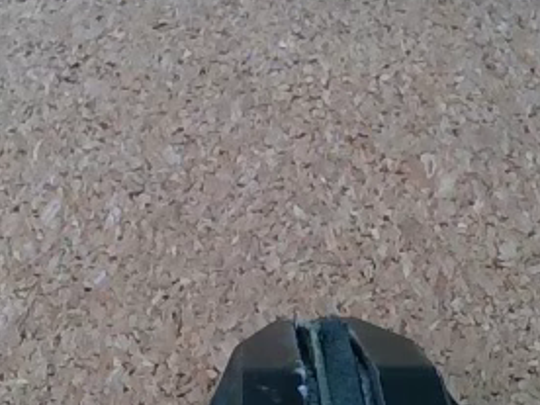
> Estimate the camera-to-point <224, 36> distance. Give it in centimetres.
14.2
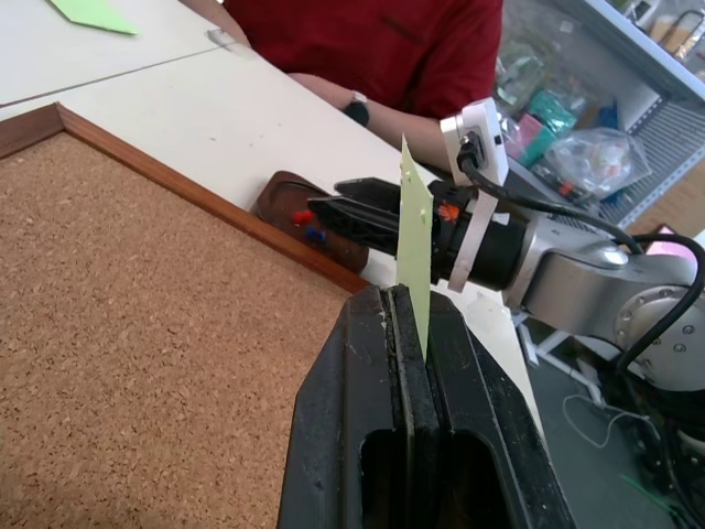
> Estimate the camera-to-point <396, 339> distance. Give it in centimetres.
7.2
